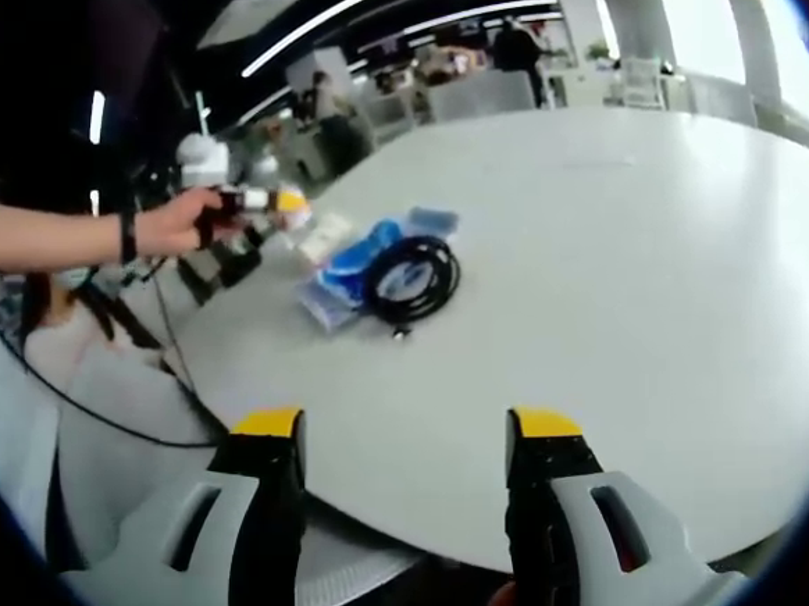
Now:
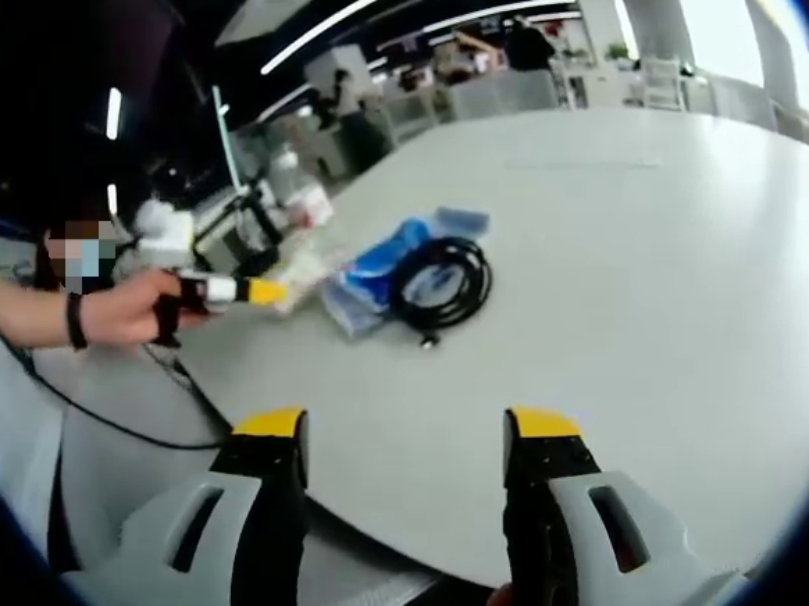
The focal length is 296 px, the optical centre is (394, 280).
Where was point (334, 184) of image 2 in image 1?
[313, 186]
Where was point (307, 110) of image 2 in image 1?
[287, 113]
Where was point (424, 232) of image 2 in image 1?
[396, 232]
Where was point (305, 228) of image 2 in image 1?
[284, 230]
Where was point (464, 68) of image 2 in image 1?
[444, 70]
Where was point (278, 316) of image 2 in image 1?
[260, 314]
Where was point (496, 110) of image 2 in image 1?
[474, 111]
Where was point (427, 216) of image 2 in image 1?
[400, 216]
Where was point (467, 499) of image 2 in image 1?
[439, 480]
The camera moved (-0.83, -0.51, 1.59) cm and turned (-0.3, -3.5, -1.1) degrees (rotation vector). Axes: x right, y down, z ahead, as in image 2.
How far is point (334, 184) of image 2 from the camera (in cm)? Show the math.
In image 1: (313, 186)
Lens distortion: small
Corrected for the turn = (313, 186) rotated by (0.3, 3.5, 1.1) degrees = (334, 184)
Shift in x = 334 - 334 = 0 px, too small to triangulate
Depth by eye ≈ 397.7 cm
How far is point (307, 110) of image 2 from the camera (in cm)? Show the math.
In image 1: (287, 113)
Lens distortion: too large to triangulate
Depth by eye ≈ 361.1 cm
